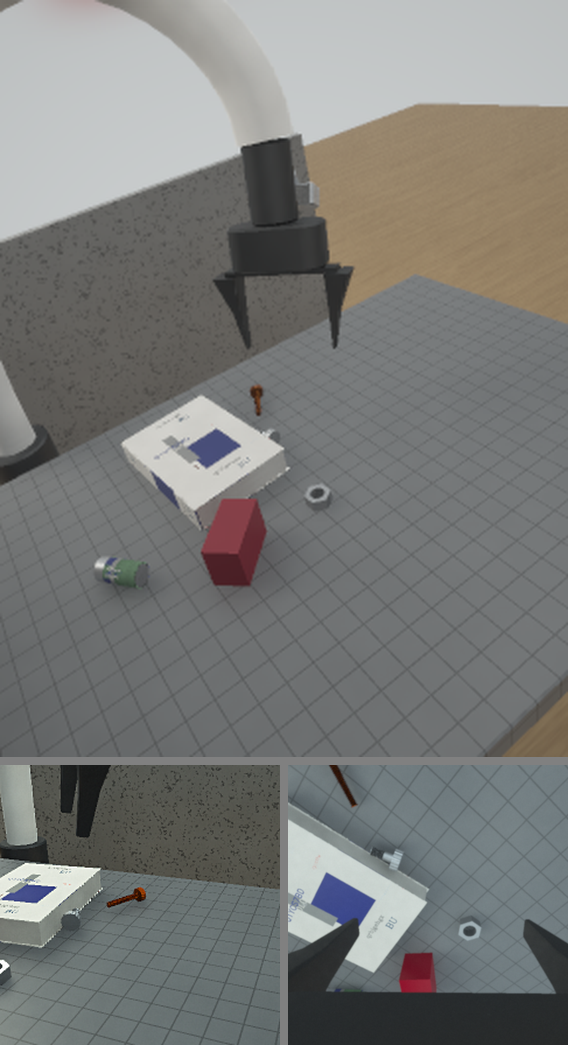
* **depth reading for the book at pixel (320,881):** 10.5in
* **closer to camera (the bolt at pixel (388,857) vs the nut at pixel (469,932)):** the bolt
* **depth to the block at pixel (417,973):** 12.4in
* **the spot at (498,884) distance from lens:** 11.3in
* **sensor-to-spot at (518,855) distance:** 10.6in
* **distance camera to the spot at (548,773):** 9.0in
* **the spot at (306,784) depth estimate:** 9.9in
* **the spot at (541,836) or the spot at (456,913) in front:** the spot at (541,836)
